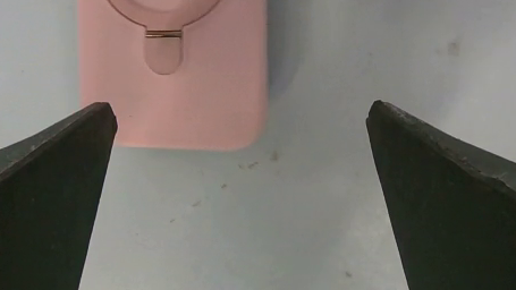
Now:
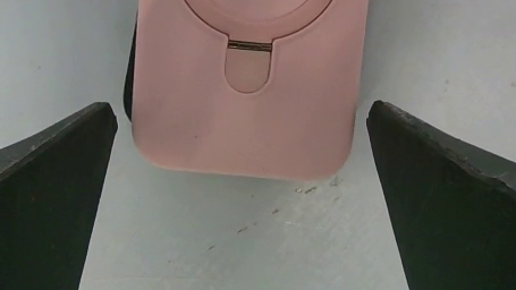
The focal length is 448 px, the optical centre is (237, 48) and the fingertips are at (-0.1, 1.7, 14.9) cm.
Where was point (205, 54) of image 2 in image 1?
[128, 45]
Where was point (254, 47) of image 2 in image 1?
[167, 34]
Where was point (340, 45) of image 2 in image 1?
[241, 26]
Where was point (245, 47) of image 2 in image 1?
[159, 35]
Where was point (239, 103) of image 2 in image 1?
[160, 84]
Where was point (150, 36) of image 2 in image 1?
[85, 34]
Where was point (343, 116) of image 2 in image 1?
[253, 90]
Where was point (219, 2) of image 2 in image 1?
[136, 0]
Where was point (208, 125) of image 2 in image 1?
[139, 105]
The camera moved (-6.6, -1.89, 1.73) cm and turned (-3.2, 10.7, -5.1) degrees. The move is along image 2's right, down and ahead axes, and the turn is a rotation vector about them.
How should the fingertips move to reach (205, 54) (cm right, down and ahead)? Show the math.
In image 1: (128, 45)
Lens distortion: small
Without the rotation = (128, 45) rotated by (3.2, -10.7, 5.1) degrees = (36, 5)
Parallax in x = 36 − 205 = -169 px
Pixels from centre = 36 − 237 = -201 px
Depth = (focal length × move right − pixels from centre × move ahead) / parallax = (448 × (-6.6) − (-201) × 1.73) / (-169) = (-2956.8 − (-347.73)) / (-169) = -2609.07 / (-169) = 15.4 cm
Right of the camera = (x − centre x) × depth / focal length = (205 − 237) × 15.4 / 448 = -1.1 cm
Down from the camera = (y − centre y) × depth / focal length = (54 − 48) × 15.4 / 448 = 0.2 cm
From the fingertips = (right, down, depth) − fingertips = (-1.1, 0.2, 15.4) − (-0.1, 1.7, 14.9) = (-1.0, -1.5, 0.5) cm
If I closed now, would that point be between the fingertips? maybe
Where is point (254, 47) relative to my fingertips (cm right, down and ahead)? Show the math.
In image 1: (167, 34)
Lens distortion: small
Without the rotation = (167, 34) rotated by (3.2, -10.7, 5.1) degrees = (80, -3)
Parallax in x = 80 − 254 = -174 px
Pixels from centre = 80 − 237 = -157 px
Depth = (focal length × move right − pixels from centre × move ahead) / parallax = (448 × (-6.6) − (-157) × 1.73) / (-174) = (-2956.8 − (-271.61)) / (-174) = -2685.19 / (-174) = 15.4 cm
Right of the camera = (x − centre x) × depth / focal length = (254 − 237) × 15.4 / 448 = 0.6 cm
Down from the camera = (y − centre y) × depth / focal length = (47 − 48) × 15.4 / 448 = 0.0 cm
From the fingertips = (right, down, depth) − fingertips = (0.6, 0.0, 15.4) − (-0.1, 1.7, 14.9) = (0.7, -1.7, 0.5) cm
If I closed now, would that point be between the fingertips? no
